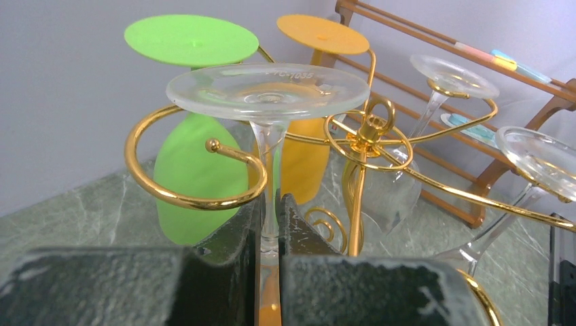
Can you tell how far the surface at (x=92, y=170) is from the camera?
I'd say 0.48 m.

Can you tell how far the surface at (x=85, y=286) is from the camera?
I'd say 0.03 m.

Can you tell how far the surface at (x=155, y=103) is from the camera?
I'd say 0.50 m.

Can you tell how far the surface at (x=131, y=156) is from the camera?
I'd say 0.10 m.

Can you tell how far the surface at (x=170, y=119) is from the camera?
I'd say 0.54 m.

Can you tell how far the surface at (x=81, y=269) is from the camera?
I'd say 0.03 m.

